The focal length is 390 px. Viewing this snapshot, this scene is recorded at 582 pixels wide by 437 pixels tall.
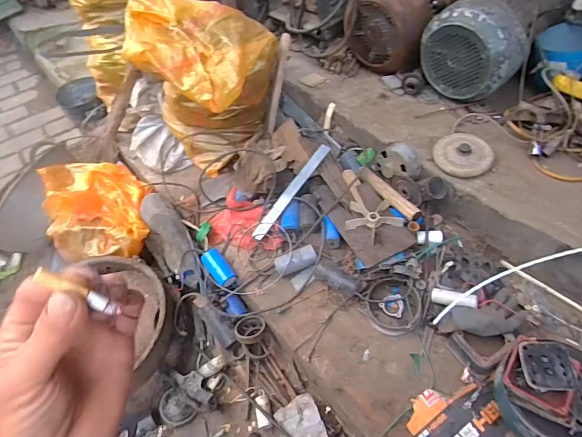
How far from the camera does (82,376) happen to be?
0.897 feet

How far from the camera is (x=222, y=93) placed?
96.0 centimetres

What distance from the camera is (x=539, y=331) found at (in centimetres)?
81.8

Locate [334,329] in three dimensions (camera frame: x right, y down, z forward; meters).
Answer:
(0.103, 0.257, 0.910)

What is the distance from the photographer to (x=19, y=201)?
3.988 ft

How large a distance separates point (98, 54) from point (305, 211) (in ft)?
2.98

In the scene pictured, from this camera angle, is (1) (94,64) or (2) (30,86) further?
(2) (30,86)

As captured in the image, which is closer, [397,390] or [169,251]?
[397,390]

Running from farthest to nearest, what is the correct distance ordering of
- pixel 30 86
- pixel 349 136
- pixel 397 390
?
pixel 30 86
pixel 349 136
pixel 397 390

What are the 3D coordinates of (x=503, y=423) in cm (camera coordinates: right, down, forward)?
(40.7, 39.3, 73.4)

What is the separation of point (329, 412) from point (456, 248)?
1.688ft

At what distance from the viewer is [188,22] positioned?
98.8cm

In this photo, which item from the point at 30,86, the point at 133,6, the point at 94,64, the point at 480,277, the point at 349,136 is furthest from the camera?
the point at 30,86

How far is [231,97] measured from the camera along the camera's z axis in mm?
982

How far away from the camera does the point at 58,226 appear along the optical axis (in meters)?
1.12

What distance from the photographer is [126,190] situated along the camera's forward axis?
3.829ft

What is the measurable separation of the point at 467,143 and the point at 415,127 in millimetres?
160

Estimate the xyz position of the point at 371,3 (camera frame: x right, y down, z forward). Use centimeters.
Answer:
(23.7, -62.5, 113.7)

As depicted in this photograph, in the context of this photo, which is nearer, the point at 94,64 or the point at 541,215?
the point at 541,215

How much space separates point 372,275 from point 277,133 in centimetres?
50.8

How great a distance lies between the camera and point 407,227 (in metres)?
0.99

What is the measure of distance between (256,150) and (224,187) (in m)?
0.21

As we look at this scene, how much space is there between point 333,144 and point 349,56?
341 millimetres
